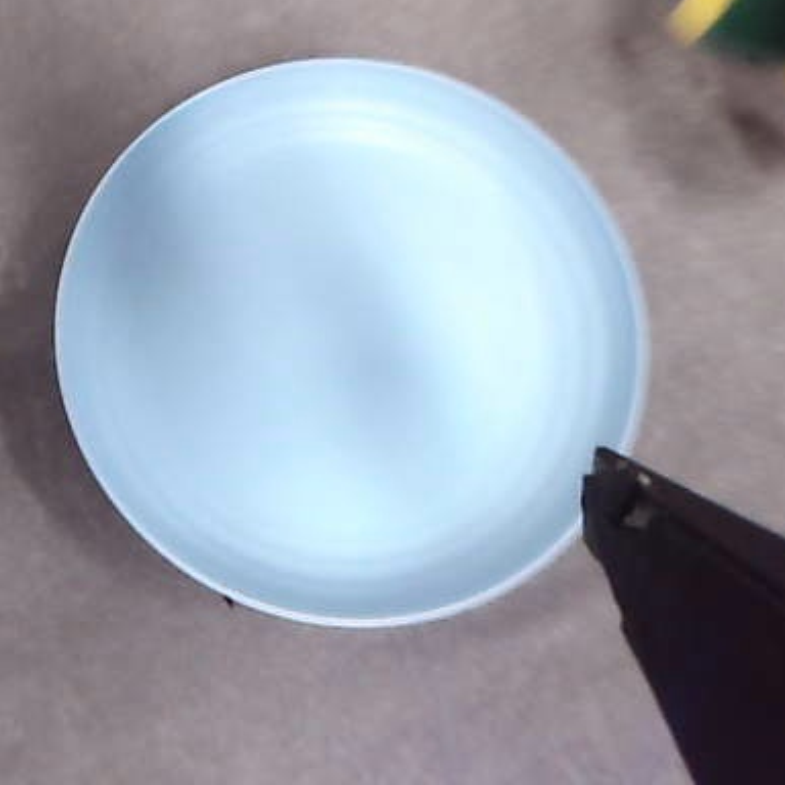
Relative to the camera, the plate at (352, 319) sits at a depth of 339 mm.
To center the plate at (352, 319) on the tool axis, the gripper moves 28 mm to the right and 55 mm down.
